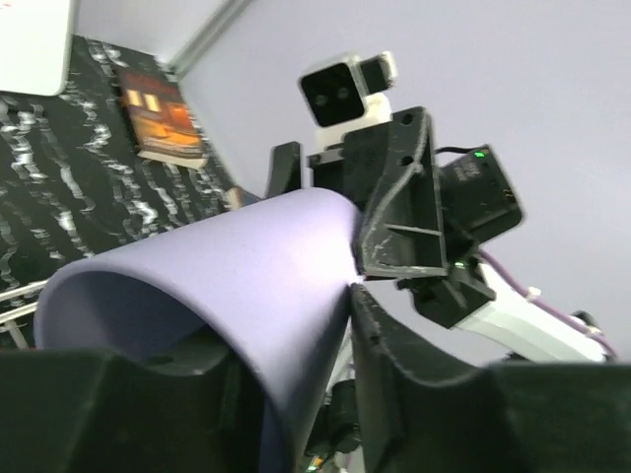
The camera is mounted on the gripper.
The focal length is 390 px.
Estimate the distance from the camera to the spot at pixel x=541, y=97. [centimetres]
64.9 centimetres.
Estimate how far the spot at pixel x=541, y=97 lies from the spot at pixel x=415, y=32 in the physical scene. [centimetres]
25.0 centimetres.
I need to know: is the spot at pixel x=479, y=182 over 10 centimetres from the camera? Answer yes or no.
Yes.
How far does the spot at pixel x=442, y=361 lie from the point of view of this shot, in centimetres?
7.5 centimetres.
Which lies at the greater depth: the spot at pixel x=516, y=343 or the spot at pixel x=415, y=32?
The spot at pixel x=415, y=32.
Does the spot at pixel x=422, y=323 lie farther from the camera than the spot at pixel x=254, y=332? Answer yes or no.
Yes.
